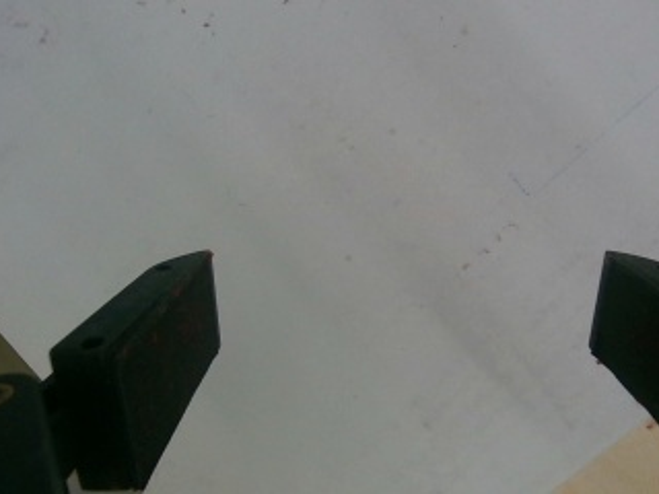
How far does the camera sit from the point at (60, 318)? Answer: 241 mm.
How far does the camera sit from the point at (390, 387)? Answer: 223 mm.
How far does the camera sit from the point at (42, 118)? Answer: 234 mm.
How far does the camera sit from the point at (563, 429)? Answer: 214 mm.
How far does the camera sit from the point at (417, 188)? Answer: 215 mm.
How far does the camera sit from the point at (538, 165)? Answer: 208 mm.
